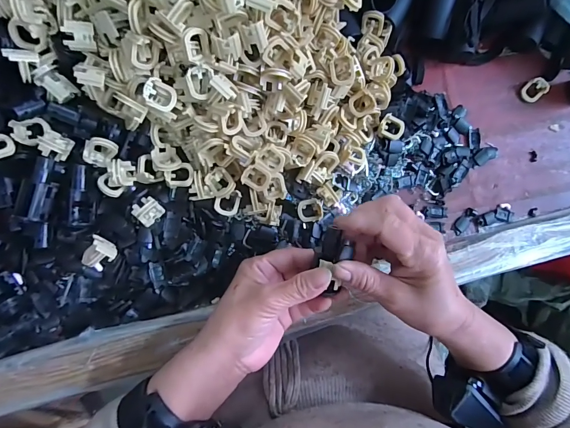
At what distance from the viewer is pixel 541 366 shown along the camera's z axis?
0.840 ft

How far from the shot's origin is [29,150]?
31.5cm

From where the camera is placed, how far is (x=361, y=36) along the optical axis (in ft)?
1.108

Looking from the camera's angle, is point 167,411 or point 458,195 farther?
point 458,195

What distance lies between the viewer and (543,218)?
36.7cm

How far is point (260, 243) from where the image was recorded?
343mm

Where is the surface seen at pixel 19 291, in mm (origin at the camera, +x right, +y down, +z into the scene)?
(-223, 66, 315)

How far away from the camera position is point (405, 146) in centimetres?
36.4

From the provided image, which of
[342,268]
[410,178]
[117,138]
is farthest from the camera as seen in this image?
[410,178]

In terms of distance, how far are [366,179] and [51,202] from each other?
11.19 inches

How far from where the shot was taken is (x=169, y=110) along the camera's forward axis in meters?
0.288

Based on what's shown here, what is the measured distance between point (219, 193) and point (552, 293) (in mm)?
672

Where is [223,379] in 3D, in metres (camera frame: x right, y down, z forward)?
(-0.044, 0.120, 0.258)

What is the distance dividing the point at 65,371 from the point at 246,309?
181 millimetres

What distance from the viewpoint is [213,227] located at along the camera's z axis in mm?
325

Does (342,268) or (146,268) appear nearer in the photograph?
(342,268)

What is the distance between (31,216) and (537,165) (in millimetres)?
504

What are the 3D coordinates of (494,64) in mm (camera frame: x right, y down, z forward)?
(246, -175, 389)

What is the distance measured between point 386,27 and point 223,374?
349 millimetres

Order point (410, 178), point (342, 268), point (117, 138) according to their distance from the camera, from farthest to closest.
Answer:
point (410, 178), point (117, 138), point (342, 268)

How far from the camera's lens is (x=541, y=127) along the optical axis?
1.268ft

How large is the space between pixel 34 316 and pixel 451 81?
1.540 ft

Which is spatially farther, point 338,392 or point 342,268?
point 338,392
